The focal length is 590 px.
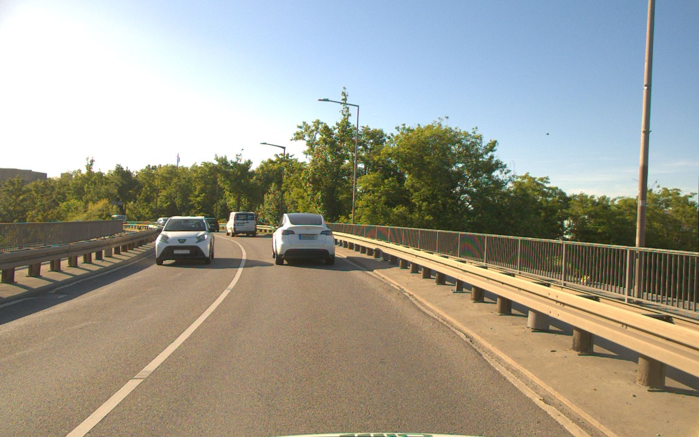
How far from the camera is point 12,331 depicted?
7.94m

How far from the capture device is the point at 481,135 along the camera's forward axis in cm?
4173

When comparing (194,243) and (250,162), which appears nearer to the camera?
(194,243)

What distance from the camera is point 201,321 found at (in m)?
8.68

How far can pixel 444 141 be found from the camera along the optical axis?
131ft

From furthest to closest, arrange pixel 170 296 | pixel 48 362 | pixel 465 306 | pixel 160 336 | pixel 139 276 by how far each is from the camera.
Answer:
1. pixel 139 276
2. pixel 170 296
3. pixel 465 306
4. pixel 160 336
5. pixel 48 362

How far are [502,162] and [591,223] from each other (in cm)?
747

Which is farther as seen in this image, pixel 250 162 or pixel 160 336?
pixel 250 162

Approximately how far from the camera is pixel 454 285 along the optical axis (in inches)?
503

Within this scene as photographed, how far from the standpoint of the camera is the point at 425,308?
10.1 meters

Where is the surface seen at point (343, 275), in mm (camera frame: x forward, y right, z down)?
(16006, -321, 1558)

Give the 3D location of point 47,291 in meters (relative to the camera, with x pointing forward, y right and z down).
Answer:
(12.20, -6.39, 1.51)

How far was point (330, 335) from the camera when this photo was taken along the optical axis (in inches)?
304

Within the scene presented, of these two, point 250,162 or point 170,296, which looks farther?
point 250,162

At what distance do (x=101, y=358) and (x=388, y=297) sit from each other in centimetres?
617

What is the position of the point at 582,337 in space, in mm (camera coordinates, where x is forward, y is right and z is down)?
(6396, 2472, 1267)

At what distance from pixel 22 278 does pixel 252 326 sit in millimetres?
7808

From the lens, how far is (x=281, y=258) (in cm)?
1831

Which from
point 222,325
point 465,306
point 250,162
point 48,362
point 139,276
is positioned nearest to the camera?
point 48,362

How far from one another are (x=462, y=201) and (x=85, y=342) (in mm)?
37031

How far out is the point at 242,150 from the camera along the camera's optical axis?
2599 inches

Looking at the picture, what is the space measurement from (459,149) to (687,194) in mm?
21364

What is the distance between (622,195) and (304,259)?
41.0 meters
